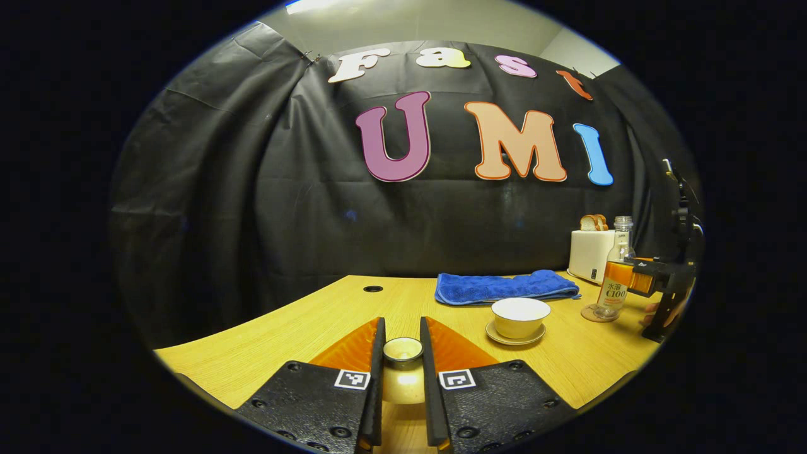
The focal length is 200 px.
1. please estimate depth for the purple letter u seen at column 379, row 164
The camera is 613 millimeters from the purple letter u seen at column 379, row 164.
